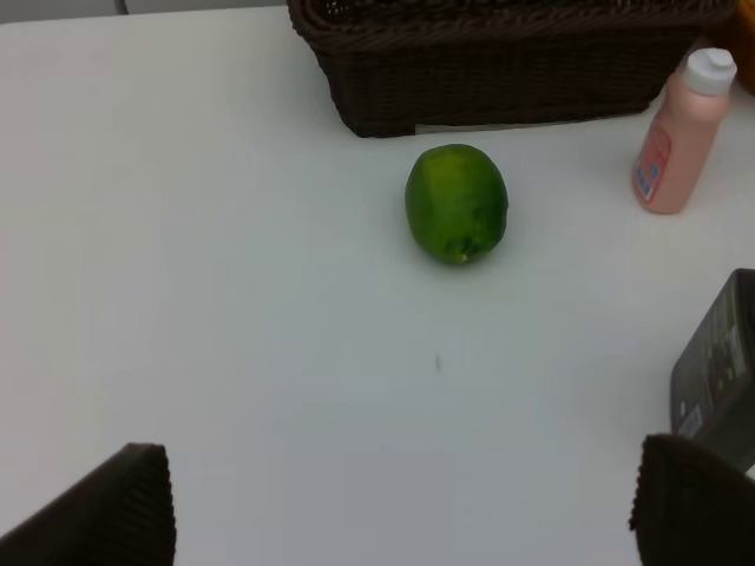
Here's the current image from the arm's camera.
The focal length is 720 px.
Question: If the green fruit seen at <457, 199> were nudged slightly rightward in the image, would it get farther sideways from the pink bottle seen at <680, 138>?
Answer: No

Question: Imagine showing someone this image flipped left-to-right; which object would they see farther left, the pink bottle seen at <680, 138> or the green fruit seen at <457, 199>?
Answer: The pink bottle

